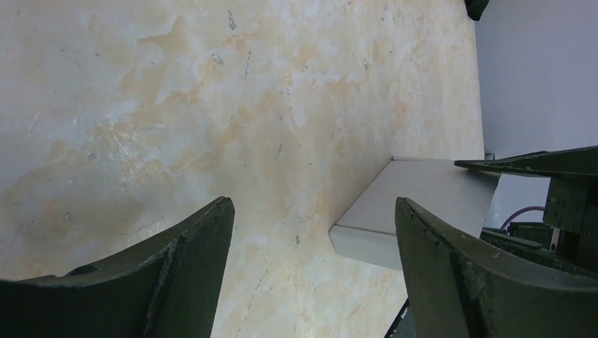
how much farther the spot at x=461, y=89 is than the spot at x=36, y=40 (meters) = 0.430
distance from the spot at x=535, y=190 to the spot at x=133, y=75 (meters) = 0.835
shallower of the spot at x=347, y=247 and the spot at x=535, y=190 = spot at x=347, y=247
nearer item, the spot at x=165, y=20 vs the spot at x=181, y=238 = spot at x=181, y=238
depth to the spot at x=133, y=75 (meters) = 0.151
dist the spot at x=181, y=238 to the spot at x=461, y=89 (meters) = 0.569
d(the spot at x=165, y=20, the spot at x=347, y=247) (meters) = 0.196
